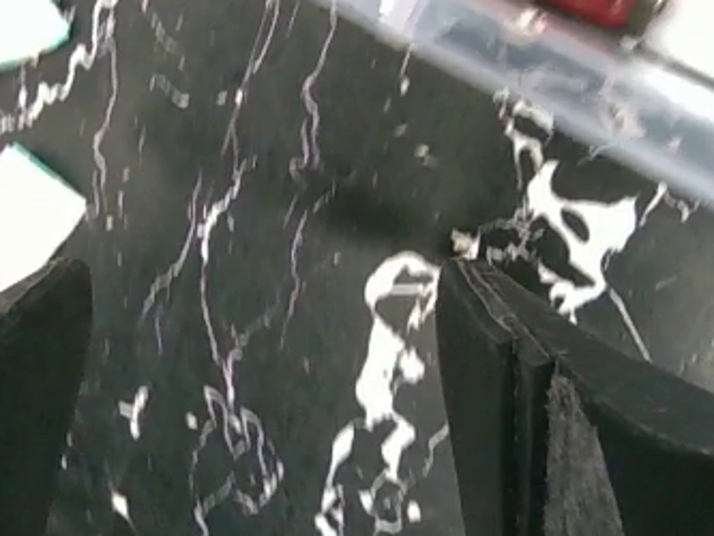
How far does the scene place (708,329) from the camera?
0.697 ft

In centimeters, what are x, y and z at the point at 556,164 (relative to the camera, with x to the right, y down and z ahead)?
(5.0, -2.6, 21.3)

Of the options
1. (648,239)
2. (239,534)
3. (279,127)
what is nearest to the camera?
(648,239)

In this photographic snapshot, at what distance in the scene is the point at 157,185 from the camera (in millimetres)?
247

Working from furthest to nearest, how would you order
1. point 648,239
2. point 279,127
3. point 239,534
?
1. point 239,534
2. point 279,127
3. point 648,239

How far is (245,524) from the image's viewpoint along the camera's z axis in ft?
0.874

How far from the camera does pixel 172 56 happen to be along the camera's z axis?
23.6 cm

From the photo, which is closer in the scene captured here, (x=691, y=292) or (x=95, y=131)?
(x=691, y=292)

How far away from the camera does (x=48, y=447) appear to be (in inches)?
4.87

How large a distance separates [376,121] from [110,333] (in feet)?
0.361

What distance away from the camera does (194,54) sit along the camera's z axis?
234 millimetres

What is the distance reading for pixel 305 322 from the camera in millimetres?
244

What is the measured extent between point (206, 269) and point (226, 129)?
0.042 meters

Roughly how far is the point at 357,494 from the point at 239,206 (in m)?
0.090

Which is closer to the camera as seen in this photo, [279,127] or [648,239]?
[648,239]

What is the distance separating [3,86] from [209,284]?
0.091 metres

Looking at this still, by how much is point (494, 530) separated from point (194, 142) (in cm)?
15.8

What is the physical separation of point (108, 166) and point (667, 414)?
8.03 inches

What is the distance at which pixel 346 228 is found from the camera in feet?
0.766

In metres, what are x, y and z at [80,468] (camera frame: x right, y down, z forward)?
(-0.091, 0.066, 0.281)

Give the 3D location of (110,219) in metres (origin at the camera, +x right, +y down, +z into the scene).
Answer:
(-0.076, -0.015, 0.255)

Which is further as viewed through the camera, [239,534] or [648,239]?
[239,534]

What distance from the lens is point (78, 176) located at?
25.5 centimetres
